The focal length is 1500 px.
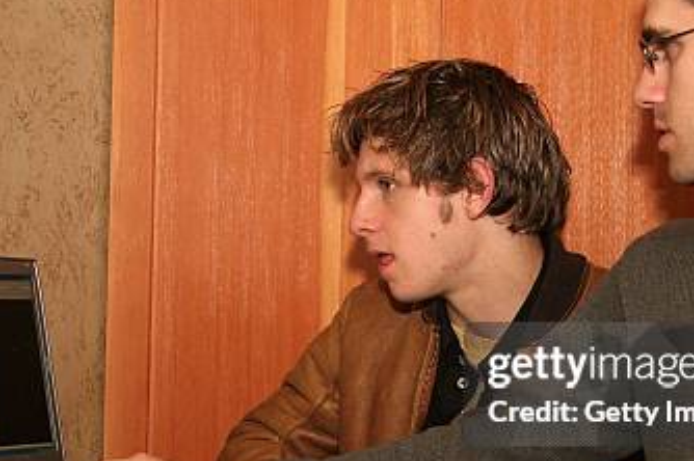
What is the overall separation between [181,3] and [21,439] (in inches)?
31.8

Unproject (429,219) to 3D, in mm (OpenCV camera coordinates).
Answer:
(113, -16, 2068)

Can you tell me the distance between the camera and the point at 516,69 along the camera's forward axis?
2428 millimetres

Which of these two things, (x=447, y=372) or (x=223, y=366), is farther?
(x=223, y=366)

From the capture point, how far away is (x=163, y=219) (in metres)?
2.50

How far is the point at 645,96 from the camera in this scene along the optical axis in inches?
67.2

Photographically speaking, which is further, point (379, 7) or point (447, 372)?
point (379, 7)

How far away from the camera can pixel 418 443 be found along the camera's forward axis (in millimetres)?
1765

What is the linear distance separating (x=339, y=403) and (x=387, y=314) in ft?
0.48

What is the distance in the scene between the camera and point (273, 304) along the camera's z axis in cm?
255

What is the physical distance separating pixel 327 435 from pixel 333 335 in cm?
15

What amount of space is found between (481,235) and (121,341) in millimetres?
692

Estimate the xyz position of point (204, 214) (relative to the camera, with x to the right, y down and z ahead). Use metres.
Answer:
(-0.24, -0.03, 2.53)

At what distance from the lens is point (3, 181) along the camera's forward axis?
2216 mm

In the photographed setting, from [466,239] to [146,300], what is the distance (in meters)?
0.66

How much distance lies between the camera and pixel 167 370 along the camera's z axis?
251cm

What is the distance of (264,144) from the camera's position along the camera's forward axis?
8.37 ft

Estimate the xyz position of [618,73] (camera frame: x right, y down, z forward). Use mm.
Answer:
(426, -247, 2361)

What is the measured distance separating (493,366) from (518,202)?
283 mm

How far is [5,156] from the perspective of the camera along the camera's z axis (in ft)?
7.28
